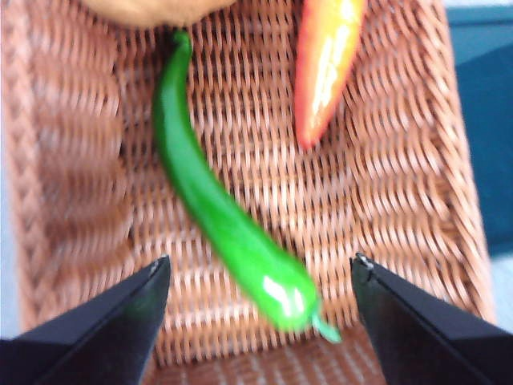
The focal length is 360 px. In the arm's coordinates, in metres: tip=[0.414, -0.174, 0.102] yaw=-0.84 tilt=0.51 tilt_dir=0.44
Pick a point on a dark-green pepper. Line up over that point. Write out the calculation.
Dark-green pepper: pixel (271, 277)
Going straight down, the gripper lands at: (247, 259)
Error right in the picture ≈ 0.012 m
Error up in the picture ≈ -0.008 m
Picture right, in the arm's axes = (cos(yaw), sin(yaw)) = (cos(-0.84), sin(-0.84)) = (0.667, -0.745)
Picture up, in the arm's axes = (-sin(yaw), cos(yaw)) = (0.745, 0.667)
Move = error right * picture right + error up * picture up = 0.012 * (0.667, -0.745) + (-0.008) * (0.745, 0.667) = (0.002, -0.014) m
Goal = tip + move = (0.414, -0.174) + (0.002, -0.014) = (0.416, -0.188) m
Length of the move = sqrt(0.002^2 + (-0.014)^2) = 0.014 m
Lined up to begin with (within 0.02 m)? 0.014 < 0.02, so yes
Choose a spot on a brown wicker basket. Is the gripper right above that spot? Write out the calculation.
Brown wicker basket: pixel (385, 190)
Going straight down, the gripper lands at: (247, 259)
Error right in the picture ≈ 0.082 m
Error up in the picture ≈ 0.038 m
Picture right, in the arm's axes = (cos(yaw), sin(yaw)) = (cos(-0.84), sin(-0.84)) = (0.667, -0.745)
Picture up, in the arm's axes = (-sin(yaw), cos(yaw)) = (0.745, 0.667)
Move = error right * picture right + error up * picture up = 0.082 * (0.667, -0.745) + 0.038 * (0.745, 0.667) = (0.083, -0.036) m
Goal = tip + move = (0.414, -0.174) + (0.083, -0.036) = (0.497, -0.210) m
Length of the move = sqrt(0.083^2 + (-0.036)^2) = 0.090 m
Lined up (within 0.02 m)? 0.090 >= 0.02, so no
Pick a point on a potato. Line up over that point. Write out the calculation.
Potato: pixel (132, 12)
Going straight down, the gripper lands at: (247, 259)
Error right in the picture ≈ -0.059 m
Error up in the picture ≈ 0.125 m
Picture right, in the arm's axes = (cos(yaw), sin(yaw)) = (cos(-0.84), sin(-0.84)) = (0.667, -0.745)
Picture up, in the arm's axes = (-sin(yaw), cos(yaw)) = (0.745, 0.667)
Move = error right * picture right + error up * picture up = -0.059 * (0.667, -0.745) + 0.125 * (0.745, 0.667) = (0.054, 0.127) m
Goal = tip + move = (0.414, -0.174) + (0.054, 0.127) = (0.468, -0.047) m
Length of the move = sqrt(0.054^2 + 0.127^2) = 0.138 m
Lined up to begin with (within 0.02 m)? 0.138 >= 0.02, so no
